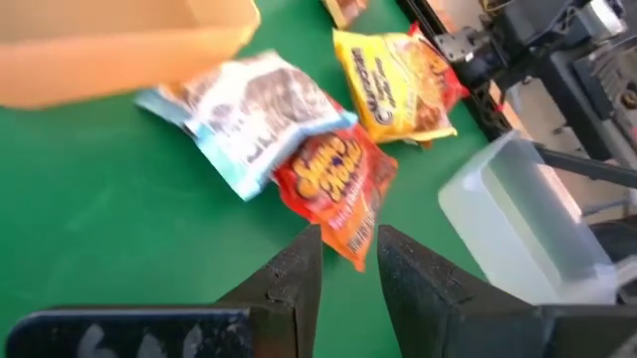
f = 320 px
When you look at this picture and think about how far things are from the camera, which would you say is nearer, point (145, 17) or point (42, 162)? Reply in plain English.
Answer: Measured from the camera, the closer of point (145, 17) and point (42, 162) is point (42, 162).
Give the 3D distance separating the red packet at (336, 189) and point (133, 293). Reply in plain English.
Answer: A straight line from the red packet at (336, 189) to point (133, 293) would be 6.2 inches long.
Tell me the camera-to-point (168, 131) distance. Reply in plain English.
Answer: The estimated depth of point (168, 131) from the camera is 9.8 inches.
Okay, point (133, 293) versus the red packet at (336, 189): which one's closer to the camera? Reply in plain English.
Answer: Of the two, point (133, 293) and the red packet at (336, 189), the one nearest the camera is point (133, 293).
